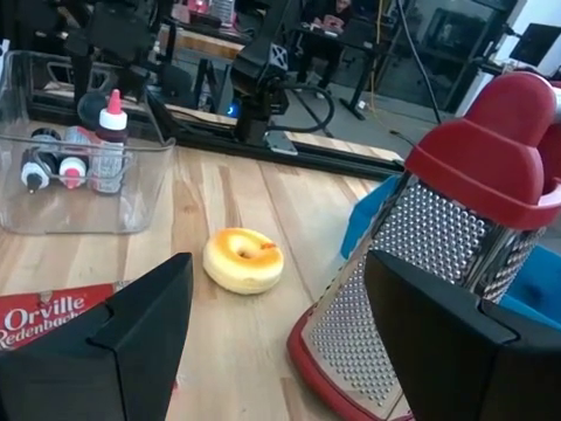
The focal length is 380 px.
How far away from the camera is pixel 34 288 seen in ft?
0.99

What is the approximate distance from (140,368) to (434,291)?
0.06 metres

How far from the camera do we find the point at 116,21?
35.9 centimetres

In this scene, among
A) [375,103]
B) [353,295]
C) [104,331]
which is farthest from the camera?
[375,103]

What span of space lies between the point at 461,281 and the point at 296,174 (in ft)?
1.46

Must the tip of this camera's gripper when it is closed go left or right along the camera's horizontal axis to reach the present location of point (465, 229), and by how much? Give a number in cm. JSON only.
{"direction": "right", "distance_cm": 10.0}

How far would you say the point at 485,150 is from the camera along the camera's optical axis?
205 mm

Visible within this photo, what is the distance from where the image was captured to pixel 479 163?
20.8 cm

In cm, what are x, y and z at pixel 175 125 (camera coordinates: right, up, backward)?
(-16.6, 13.4, -59.1)

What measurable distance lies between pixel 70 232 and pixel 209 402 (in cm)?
21.7

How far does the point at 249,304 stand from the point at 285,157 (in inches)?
13.89

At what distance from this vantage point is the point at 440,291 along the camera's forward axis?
3.17 inches

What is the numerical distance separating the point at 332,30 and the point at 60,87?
389.2 cm

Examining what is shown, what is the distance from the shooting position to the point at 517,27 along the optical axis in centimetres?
411.1

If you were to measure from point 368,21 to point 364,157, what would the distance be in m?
3.77

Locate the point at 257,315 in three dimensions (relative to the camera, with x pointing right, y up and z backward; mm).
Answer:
(-22, -98, -359)

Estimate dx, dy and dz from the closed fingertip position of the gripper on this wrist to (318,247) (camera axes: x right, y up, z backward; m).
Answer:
(0.044, -0.029, -0.378)

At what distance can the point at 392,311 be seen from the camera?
9.3cm

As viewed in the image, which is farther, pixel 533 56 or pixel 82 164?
pixel 533 56

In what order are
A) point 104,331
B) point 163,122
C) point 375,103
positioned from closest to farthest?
point 104,331 → point 163,122 → point 375,103

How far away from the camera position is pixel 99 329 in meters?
0.06

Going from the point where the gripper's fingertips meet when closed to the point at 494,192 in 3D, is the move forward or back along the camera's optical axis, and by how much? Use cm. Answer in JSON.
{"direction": "forward", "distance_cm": 9.5}

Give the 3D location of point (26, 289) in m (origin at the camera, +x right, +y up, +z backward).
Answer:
(-0.209, -0.065, -0.298)

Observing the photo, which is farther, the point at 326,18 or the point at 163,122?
the point at 326,18

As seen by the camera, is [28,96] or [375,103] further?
[375,103]

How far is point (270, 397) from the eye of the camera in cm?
29.3

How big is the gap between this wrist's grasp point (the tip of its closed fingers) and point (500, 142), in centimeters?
15.0
